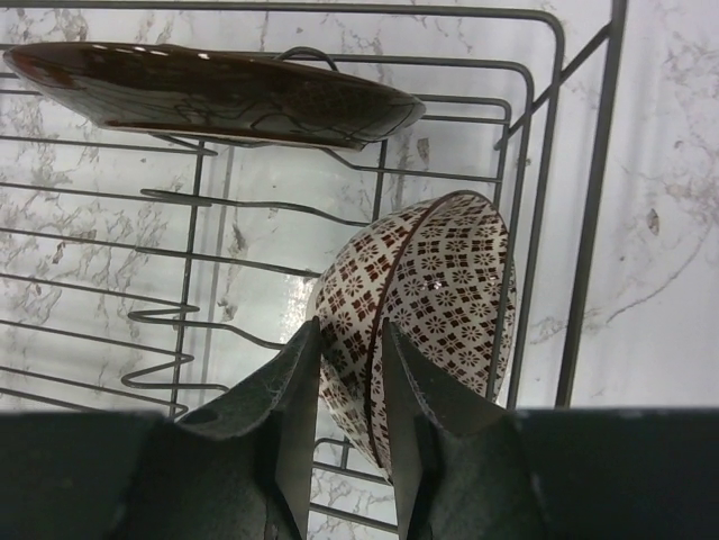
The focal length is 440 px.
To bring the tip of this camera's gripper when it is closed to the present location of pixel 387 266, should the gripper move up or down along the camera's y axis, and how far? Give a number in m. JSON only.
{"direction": "up", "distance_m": 0.022}

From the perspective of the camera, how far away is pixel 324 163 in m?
0.266

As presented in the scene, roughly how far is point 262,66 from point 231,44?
19.3 centimetres

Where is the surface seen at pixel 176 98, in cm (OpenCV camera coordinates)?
(-5.3, -5.1, 12.8)

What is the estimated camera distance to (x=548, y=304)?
0.240 meters

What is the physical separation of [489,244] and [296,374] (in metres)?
0.127

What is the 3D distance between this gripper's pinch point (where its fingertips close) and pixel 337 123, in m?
0.071

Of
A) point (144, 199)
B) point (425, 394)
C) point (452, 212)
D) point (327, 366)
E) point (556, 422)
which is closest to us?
point (556, 422)

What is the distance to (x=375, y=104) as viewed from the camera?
146 millimetres

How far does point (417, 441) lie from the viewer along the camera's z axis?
2.56 inches

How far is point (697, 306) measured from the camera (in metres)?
0.225

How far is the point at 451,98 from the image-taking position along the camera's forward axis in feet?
0.811

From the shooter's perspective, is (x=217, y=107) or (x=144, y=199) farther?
(x=144, y=199)

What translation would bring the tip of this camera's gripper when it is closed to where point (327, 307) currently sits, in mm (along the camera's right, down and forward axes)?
(-9, -8, 6)

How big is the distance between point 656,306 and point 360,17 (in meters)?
0.234

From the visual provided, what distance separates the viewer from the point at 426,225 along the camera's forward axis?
0.605 feet

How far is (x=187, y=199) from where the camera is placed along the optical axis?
0.284 meters

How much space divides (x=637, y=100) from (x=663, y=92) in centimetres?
1.3

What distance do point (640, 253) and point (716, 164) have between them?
5.7cm

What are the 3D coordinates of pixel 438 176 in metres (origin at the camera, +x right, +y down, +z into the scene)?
(0.047, -0.054, 0.251)

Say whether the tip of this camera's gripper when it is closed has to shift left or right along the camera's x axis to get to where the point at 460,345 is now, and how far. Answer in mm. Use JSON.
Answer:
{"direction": "right", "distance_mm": 50}

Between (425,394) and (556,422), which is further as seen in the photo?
(425,394)

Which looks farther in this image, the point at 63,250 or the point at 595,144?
the point at 63,250

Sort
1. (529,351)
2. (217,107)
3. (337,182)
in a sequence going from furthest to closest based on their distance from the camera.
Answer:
1. (337,182)
2. (529,351)
3. (217,107)

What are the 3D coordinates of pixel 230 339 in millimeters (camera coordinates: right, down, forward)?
(-80, 43, 278)

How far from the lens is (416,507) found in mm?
69

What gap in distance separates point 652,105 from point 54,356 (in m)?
0.405
